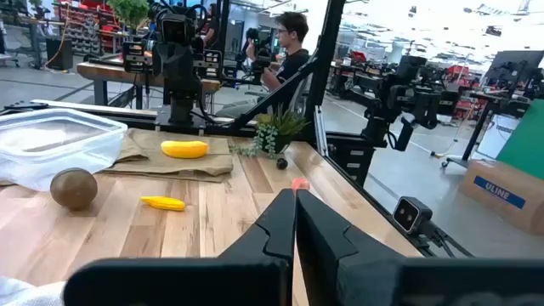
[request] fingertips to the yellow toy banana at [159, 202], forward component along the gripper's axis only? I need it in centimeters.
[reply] roughly 25.5 cm
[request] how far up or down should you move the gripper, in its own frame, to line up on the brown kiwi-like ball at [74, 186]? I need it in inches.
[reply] 4.2 in down
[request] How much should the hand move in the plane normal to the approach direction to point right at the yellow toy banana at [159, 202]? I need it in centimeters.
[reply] 17.7 cm to the left, 14.6 cm down
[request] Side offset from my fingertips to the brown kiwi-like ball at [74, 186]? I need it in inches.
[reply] 10.8 in to the left
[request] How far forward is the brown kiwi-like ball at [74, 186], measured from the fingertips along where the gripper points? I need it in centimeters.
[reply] roughly 22.6 cm
